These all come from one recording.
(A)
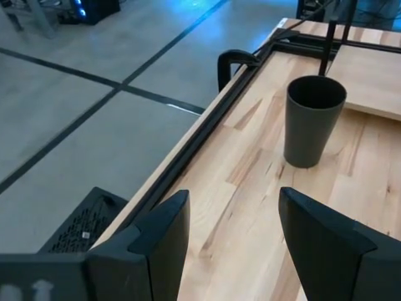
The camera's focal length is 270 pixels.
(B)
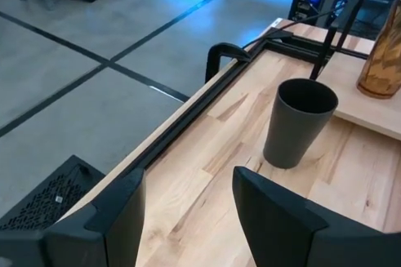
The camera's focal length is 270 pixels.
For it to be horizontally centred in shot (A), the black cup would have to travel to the left.
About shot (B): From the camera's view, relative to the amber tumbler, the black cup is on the left.
